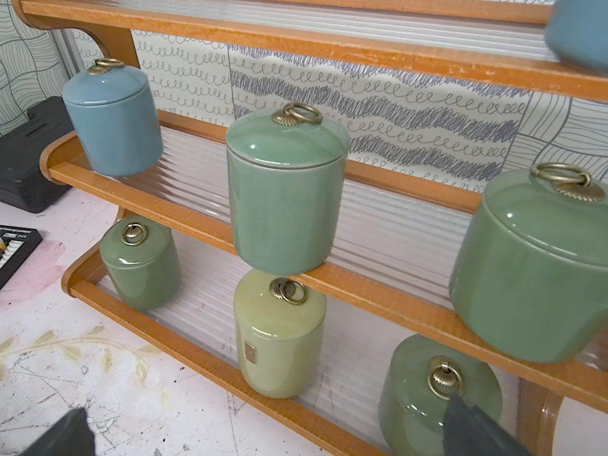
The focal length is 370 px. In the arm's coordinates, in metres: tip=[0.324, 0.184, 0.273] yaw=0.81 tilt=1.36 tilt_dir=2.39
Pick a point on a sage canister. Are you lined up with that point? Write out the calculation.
Sage canister: at (416, 423)
Spot straight below the gripper: below the picture
Error right in the picture ~ 0.099 m
Error up in the picture ~ 0.073 m
Picture right, in the arm's axes = (cos(yaw), sin(yaw)) = (cos(0.81), sin(0.81)) = (0.689, 0.724)
Picture up, in the arm's axes = (-sin(yaw), cos(yaw)) = (-0.724, 0.689)
Move = error right * picture right + error up * picture up = 0.099 * (0.689, 0.724) + 0.073 * (-0.724, 0.689) = (0.015, 0.122) m
Target = tip + move = (0.324, 0.184) + (0.015, 0.122) = (0.339, 0.306) m
Distance to move = sqrt(0.015**2 + 0.122**2) = 0.123 m
Lined up (within 0.02 m)? 0.123 >= 0.02, so no
